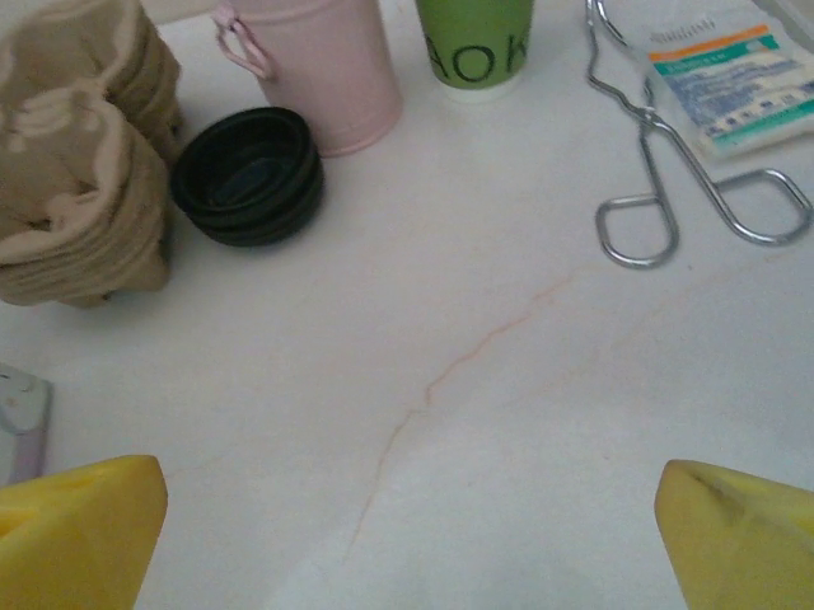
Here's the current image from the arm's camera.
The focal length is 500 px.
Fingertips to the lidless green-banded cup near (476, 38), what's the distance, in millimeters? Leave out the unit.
286
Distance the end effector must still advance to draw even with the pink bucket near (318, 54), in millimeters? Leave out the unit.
246
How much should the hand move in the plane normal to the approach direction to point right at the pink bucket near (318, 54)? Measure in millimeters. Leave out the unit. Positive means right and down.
(-52, -73)
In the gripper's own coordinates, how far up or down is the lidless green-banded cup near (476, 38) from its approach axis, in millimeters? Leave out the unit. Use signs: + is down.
-81
